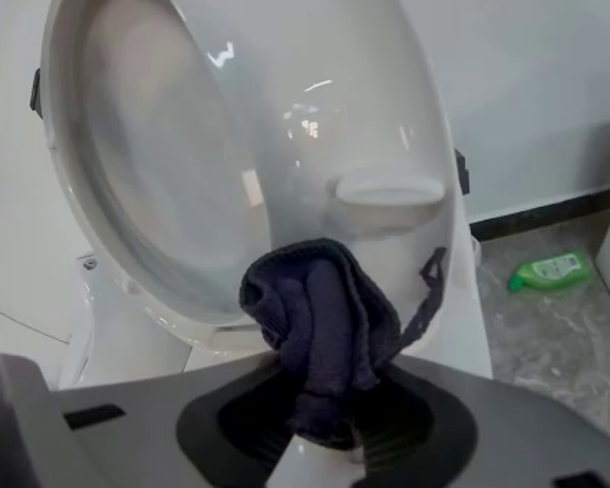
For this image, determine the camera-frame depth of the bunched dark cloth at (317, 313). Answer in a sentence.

The estimated depth of the bunched dark cloth at (317, 313) from the camera is 9.4 cm.

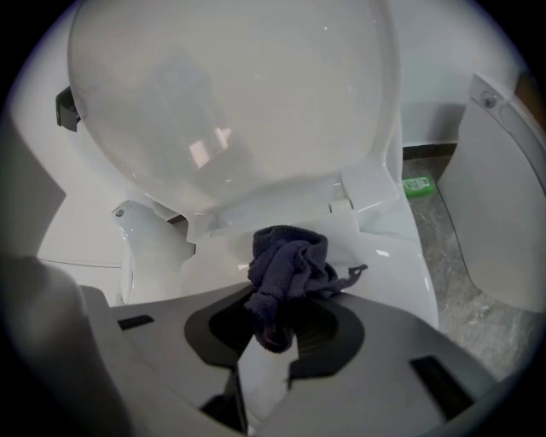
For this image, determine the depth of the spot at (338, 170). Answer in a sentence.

The estimated depth of the spot at (338, 170) from the camera is 13.3 cm.

